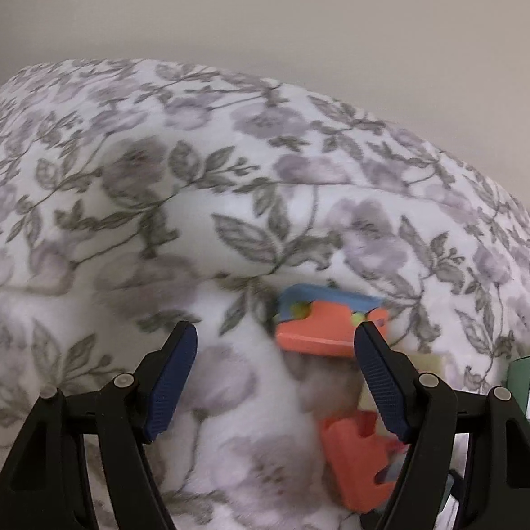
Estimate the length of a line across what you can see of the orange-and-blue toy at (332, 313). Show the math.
Real span ≈ 4.1 cm
Endpoints: (326, 355), (336, 288)
Apparent span = sqrt((336 - 326)^2 + (355 - 288)^2) = 68 px
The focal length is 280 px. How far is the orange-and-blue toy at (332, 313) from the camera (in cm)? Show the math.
Depth = focal length * real span / apparent span = 280 * 4.1 / 68 = 16.9 cm
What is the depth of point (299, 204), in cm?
21.1
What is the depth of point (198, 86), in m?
0.273
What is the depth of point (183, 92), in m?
0.265
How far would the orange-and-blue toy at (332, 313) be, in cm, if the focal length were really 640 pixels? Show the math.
Depth = focal length * real span / apparent span = 640 * 4.1 / 68 = 38.6 cm
